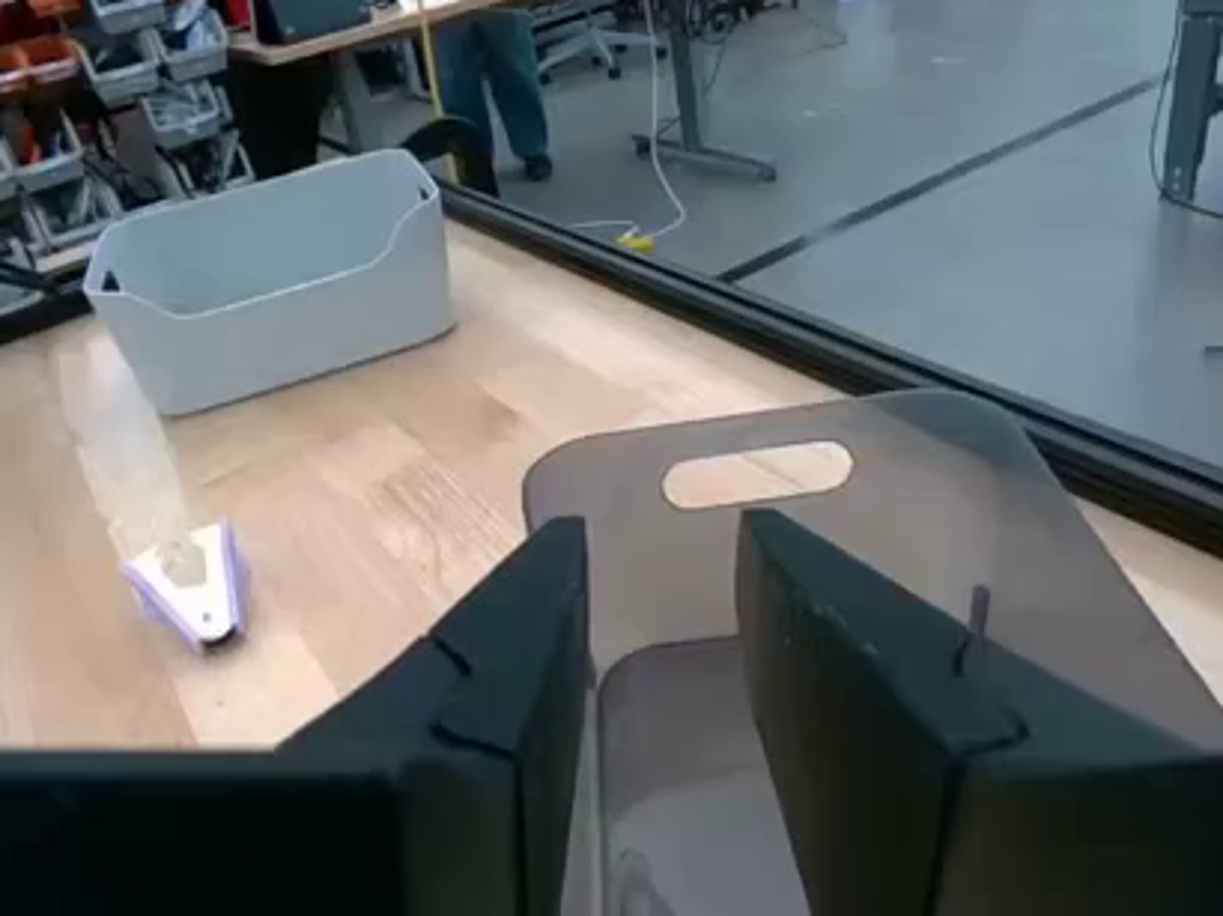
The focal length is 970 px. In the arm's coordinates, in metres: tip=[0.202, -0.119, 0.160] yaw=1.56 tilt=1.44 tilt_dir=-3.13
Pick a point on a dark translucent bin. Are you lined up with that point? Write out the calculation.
Dark translucent bin: pixel (890, 544)
Where the gripper would land if lowered vertically: below the image
Gap right in the image ≈ 0.060 m
Gap up in the image ≈ 0.125 m
Image right, in the arm's axes = (cos(yaw), sin(yaw)) = (cos(1.56), sin(1.56)) = (0.011, 1.000)
Image up, in the arm's axes = (-sin(yaw), cos(yaw)) = (-1.000, 0.011)
Move = gap right × image right + gap up × image up = 0.060 × (0.011, 1.000) + 0.125 × (-1.000, 0.011) = (-0.124, 0.061) m
Target = tip + move = (0.202, -0.119) + (-0.124, 0.061) = (0.078, -0.058) m
Length of the move = √((-0.124)² + 0.061²) = 0.138 m
Lined up (within 0.02 m)? 0.138 ≥ 0.02, so no
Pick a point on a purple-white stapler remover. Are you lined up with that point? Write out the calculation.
Purple-white stapler remover: pixel (195, 583)
Where the gripper would land if lowered vertically: below the image
Gap right in the image ≈ -0.185 m
Gap up in the image ≈ 0.210 m
Image right, in the arm's axes = (cos(yaw), sin(yaw)) = (cos(1.56), sin(1.56)) = (0.011, 1.000)
Image up, in the arm's axes = (-sin(yaw), cos(yaw)) = (-1.000, 0.011)
Move = gap right × image right + gap up × image up = -0.185 × (0.011, 1.000) + 0.210 × (-1.000, 0.011) = (-0.212, -0.183) m
Target = tip + move = (0.202, -0.119) + (-0.212, -0.183) = (-0.010, -0.302) m
Length of the move = √((-0.212)² + (-0.183)²) = 0.280 m
Lined up (within 0.02 m)? 0.280 ≥ 0.02, so no
